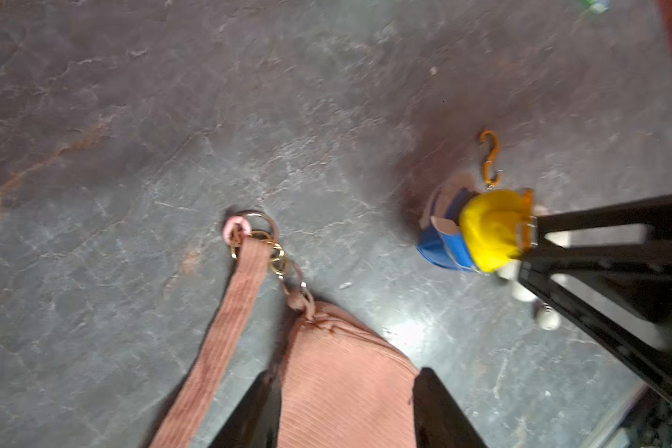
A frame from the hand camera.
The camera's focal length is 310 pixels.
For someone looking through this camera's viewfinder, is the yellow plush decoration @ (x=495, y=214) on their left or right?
Right

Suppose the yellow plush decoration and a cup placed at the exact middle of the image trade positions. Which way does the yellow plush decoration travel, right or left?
Left

